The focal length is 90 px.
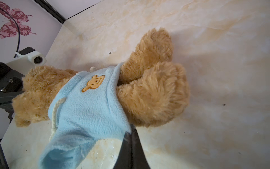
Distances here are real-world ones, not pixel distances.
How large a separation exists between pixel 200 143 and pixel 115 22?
36.5 cm

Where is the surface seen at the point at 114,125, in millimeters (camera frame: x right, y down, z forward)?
(-16, 43, 95)

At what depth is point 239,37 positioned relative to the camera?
14.6 centimetres

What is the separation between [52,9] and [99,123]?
84.4 centimetres

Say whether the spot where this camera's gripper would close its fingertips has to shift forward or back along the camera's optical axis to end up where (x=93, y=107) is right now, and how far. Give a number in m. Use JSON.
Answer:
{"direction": "forward", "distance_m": 0.019}

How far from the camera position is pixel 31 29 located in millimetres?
557

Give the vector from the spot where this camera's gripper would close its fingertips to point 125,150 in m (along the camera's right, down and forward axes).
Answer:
(-0.003, -0.004, -0.027)

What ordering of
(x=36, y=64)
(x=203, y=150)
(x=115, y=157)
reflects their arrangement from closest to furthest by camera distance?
(x=203, y=150) < (x=115, y=157) < (x=36, y=64)

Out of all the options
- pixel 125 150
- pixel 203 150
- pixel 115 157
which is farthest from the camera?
pixel 115 157

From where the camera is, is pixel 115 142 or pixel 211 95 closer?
pixel 211 95

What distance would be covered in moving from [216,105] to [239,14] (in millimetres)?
150

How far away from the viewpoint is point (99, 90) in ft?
0.411

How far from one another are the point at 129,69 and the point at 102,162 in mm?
173

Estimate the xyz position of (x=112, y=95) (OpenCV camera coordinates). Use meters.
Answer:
(-0.021, 0.016, 0.108)

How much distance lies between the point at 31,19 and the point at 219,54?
883 mm

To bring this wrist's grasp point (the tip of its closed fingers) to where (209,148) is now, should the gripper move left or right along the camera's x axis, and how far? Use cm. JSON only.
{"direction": "right", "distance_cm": 10.1}

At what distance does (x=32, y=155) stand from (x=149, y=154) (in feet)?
1.232

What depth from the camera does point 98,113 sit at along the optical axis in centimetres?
10.7

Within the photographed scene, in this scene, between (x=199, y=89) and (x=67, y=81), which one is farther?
(x=67, y=81)

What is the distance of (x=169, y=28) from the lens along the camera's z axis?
21.3 cm

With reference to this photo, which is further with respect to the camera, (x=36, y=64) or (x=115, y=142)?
(x=36, y=64)

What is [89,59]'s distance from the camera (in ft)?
1.070

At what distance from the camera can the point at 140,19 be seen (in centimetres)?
27.1

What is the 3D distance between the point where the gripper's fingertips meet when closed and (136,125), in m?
0.015

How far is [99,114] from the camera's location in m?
0.105

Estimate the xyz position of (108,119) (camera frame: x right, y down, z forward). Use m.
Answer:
(-0.023, 0.038, 0.099)

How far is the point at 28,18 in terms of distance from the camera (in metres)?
0.545
